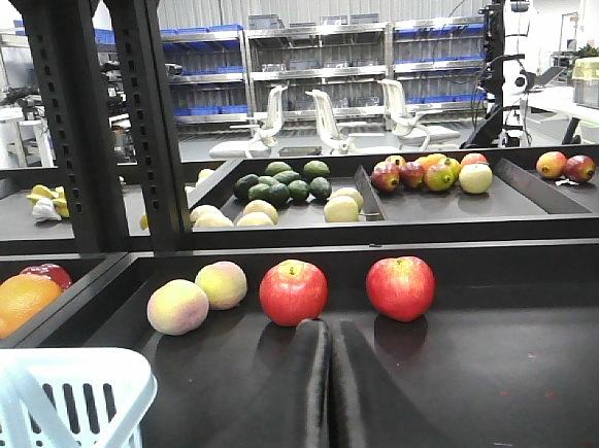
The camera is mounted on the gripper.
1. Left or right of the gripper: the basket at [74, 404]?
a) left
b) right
a
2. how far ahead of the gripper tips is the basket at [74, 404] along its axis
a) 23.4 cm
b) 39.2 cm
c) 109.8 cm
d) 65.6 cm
a
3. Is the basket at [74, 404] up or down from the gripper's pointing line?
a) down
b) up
a
